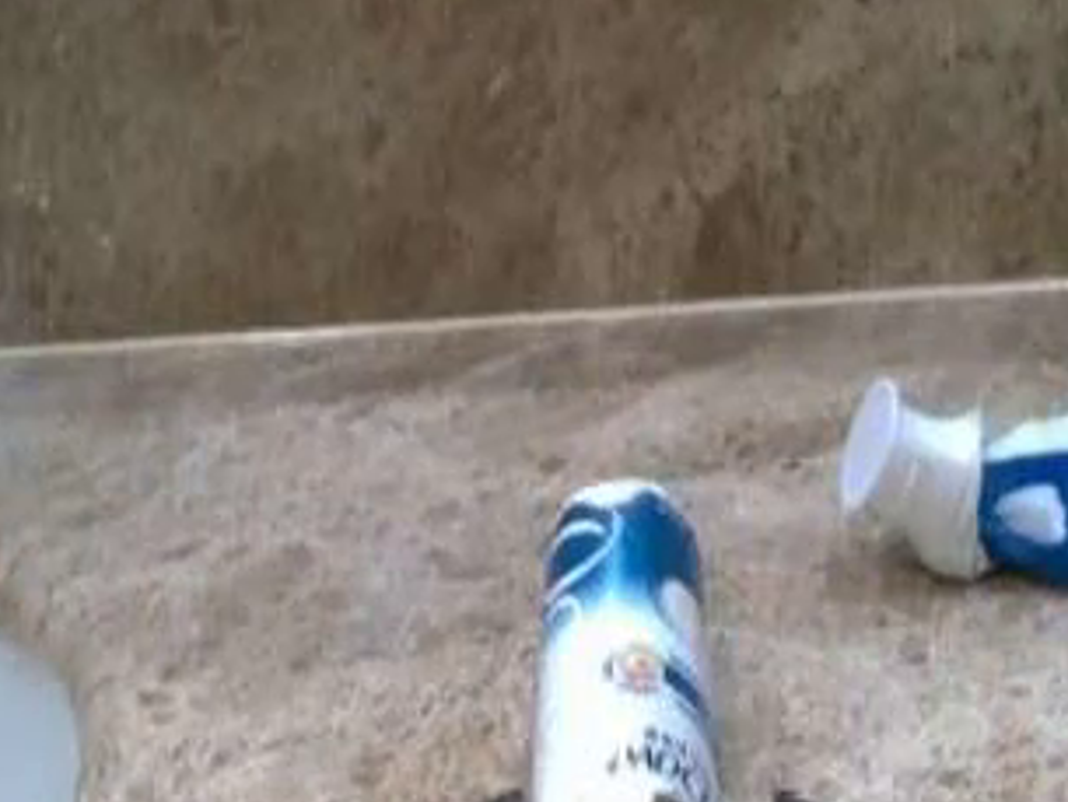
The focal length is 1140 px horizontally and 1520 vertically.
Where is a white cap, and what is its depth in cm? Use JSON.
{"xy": [933, 492], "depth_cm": 28.5}
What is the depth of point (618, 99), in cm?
42.2
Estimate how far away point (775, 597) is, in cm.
30.3
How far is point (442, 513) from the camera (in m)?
0.359
